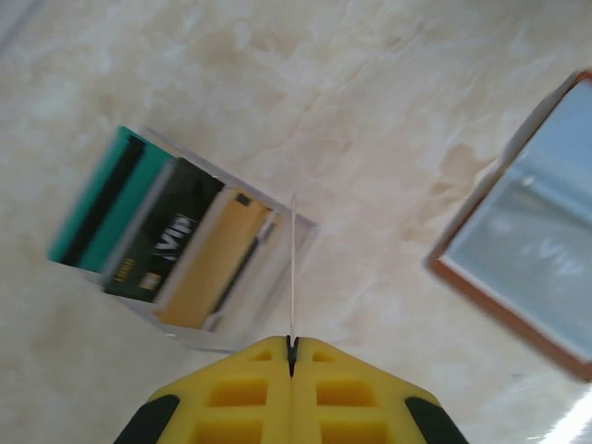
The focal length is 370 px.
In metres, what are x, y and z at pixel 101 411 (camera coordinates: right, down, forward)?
(-0.143, 0.142, 0.274)

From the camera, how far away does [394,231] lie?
0.791 feet

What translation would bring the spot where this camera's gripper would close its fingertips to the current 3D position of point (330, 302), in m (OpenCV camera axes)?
(0.027, 0.018, 0.150)

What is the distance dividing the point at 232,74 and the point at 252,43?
1.19 inches

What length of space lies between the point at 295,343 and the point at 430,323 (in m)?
0.17

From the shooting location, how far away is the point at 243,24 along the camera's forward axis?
0.30m

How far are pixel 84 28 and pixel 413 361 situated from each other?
1.353 feet

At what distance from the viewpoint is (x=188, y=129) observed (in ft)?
0.98

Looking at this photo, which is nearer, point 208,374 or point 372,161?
point 208,374

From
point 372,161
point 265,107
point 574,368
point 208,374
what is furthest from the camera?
point 265,107

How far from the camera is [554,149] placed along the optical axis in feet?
0.70

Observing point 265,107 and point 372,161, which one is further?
point 265,107

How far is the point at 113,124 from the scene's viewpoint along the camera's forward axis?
321 millimetres

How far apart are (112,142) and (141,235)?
59 mm

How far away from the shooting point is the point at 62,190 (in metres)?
0.32

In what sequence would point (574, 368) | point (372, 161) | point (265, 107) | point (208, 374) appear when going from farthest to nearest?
point (265, 107)
point (372, 161)
point (574, 368)
point (208, 374)

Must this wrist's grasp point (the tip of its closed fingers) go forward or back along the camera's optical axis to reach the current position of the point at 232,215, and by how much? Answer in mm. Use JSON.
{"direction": "forward", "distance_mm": 127}

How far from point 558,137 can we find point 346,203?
132mm

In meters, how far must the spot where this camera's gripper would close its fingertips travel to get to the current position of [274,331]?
0.16

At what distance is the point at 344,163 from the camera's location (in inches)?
10.18

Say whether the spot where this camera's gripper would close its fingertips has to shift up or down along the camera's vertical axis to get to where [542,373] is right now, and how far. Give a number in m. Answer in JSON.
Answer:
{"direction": "down", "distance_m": 0.050}

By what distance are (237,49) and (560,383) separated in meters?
0.32

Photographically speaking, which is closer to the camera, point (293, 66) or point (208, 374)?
point (208, 374)

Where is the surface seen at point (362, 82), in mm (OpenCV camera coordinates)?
(53, -104, 266)

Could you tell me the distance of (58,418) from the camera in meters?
0.28

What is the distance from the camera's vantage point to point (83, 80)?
1.116ft

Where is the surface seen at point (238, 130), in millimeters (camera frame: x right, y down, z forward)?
(-41, -74, 286)
